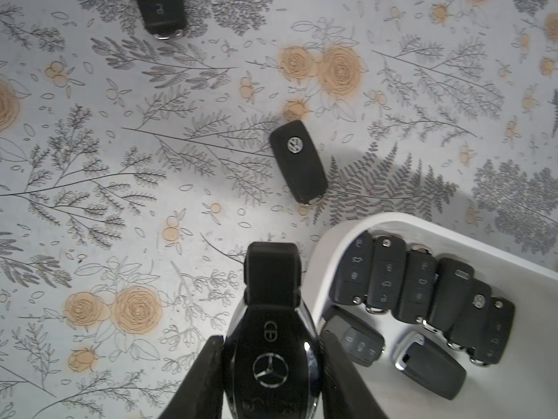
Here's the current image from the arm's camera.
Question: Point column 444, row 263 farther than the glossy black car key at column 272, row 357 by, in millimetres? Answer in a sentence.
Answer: The distance from the camera to point column 444, row 263 minus the distance to the glossy black car key at column 272, row 357 comes out to 151 mm.

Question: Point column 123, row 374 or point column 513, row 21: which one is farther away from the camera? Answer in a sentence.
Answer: Between point column 123, row 374 and point column 513, row 21, the one lying at greater depth is point column 513, row 21.

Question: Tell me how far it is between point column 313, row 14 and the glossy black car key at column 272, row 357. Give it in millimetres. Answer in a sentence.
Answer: Measured point to point, point column 313, row 14 and the glossy black car key at column 272, row 357 are 251 mm apart.

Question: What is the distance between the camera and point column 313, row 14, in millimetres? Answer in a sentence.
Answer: Point column 313, row 14 appears at a camera distance of 213 mm.

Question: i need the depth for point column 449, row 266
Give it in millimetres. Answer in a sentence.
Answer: The image puts point column 449, row 266 at a depth of 229 mm.

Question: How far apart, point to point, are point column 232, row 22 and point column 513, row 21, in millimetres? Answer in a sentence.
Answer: The estimated distance from point column 513, row 21 to point column 232, row 22 is 290 mm.

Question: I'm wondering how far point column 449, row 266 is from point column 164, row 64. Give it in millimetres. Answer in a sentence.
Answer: The direct distance between point column 164, row 64 and point column 449, row 266 works out to 304 mm.

